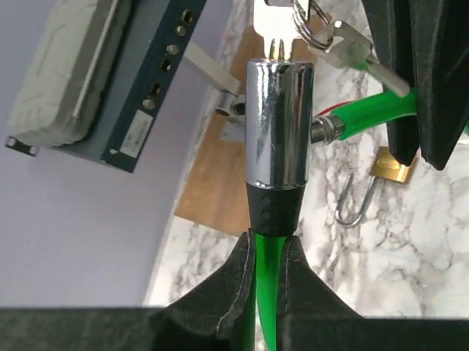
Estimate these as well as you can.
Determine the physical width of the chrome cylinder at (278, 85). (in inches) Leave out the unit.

0.8

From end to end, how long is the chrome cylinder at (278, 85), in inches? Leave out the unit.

1.5

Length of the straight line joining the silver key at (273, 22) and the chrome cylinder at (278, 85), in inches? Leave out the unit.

0.7

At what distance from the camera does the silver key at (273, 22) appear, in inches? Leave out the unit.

4.4

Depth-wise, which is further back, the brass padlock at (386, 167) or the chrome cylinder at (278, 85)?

brass padlock

